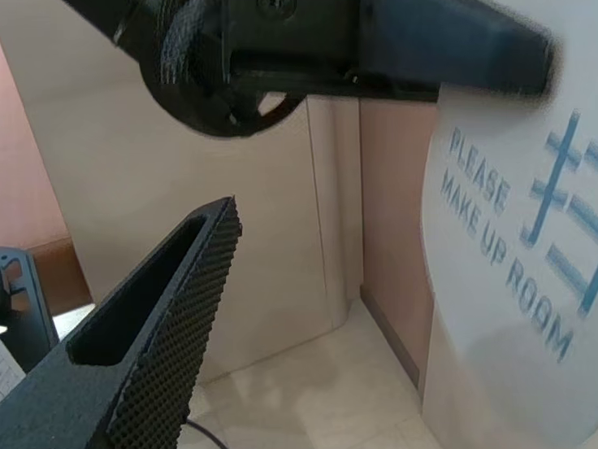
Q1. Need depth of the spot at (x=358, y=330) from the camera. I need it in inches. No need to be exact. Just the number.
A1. 45

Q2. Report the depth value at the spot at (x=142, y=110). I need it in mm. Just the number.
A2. 747

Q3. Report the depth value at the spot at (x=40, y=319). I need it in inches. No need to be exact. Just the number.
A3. 22

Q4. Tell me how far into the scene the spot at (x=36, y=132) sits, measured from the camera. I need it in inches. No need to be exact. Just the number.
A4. 28

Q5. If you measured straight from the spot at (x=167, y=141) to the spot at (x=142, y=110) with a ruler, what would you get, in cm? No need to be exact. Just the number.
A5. 6

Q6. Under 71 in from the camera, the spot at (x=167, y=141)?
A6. Yes

